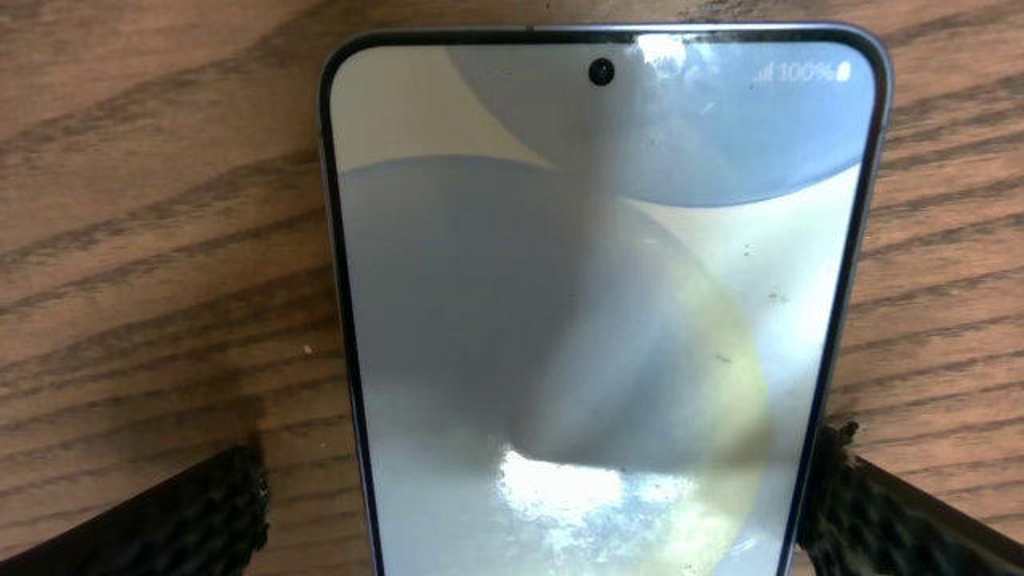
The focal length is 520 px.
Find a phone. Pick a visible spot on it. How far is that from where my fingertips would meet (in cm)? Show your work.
Where the fingertips would meet: at (508, 472), depth ≈ 9.5 cm
Phone: at (599, 178), depth ≈ 7.1 cm
Ahead = object depth - fingertip depth = 7.1 - 9.5 = -2.4 cm
Right of the fingertips ≈ 1.3 cm
Down from the fingertips ≈ -4.9 cm
Distance = √(ahead² + right² + down²) = √((-2.4)² + 1.3² + (-4.9)²) = 5.6 cm
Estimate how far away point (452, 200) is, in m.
0.07
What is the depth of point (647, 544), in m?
0.09
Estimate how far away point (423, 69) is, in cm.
6.7
